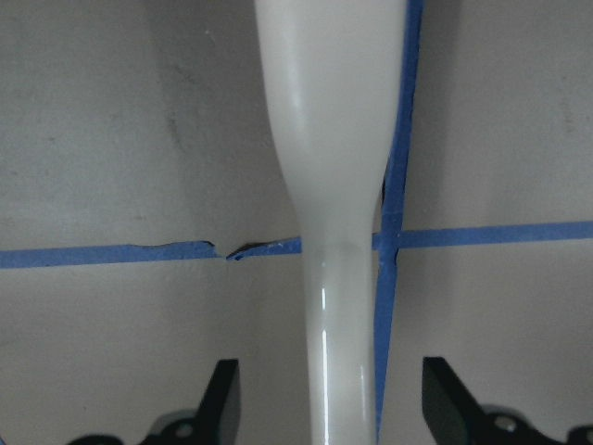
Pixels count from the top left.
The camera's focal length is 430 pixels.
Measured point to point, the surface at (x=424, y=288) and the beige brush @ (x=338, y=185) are 5 inches apart.
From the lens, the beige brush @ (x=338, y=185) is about 5 inches away.
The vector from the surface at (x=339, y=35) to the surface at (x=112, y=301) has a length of 7 inches.
